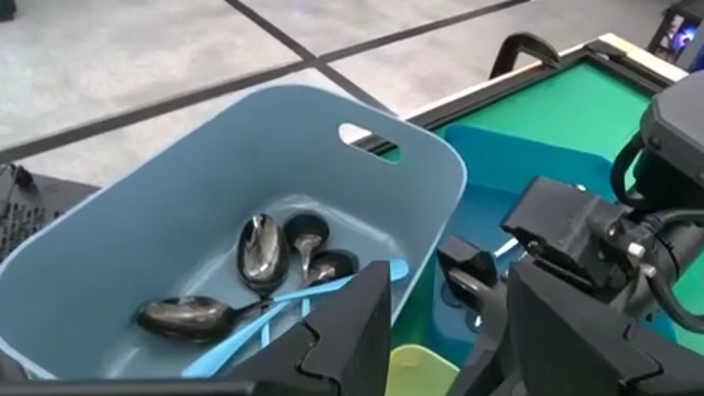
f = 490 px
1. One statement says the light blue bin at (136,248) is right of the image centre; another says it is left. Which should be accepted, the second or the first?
the second
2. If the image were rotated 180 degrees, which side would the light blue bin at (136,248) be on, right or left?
right
